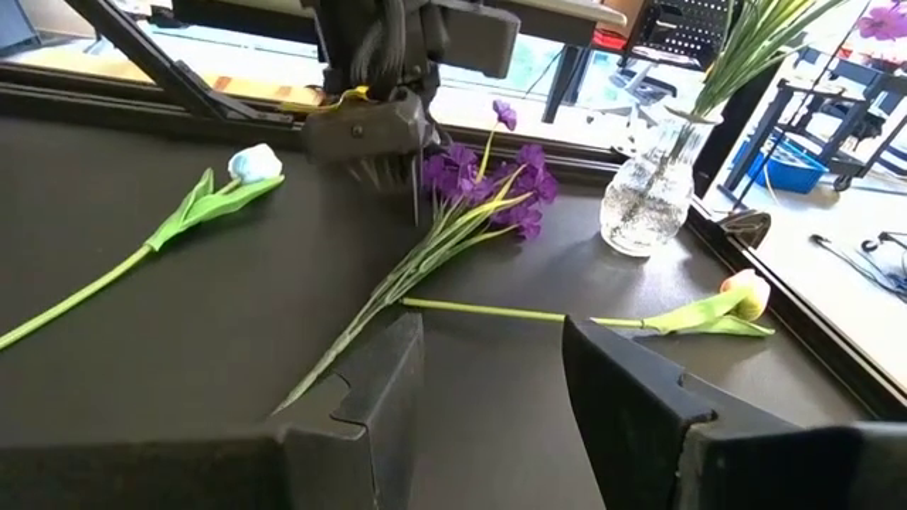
Advance the TCP 8 centimetres along its approach direction: would it remain short of the green stem near x=420, y=303? Return a boolean.
Answer:
true
is it lined up with the green stem near x=420, y=303 within 4.8 centimetres or not
Return a boolean.
Answer:
false
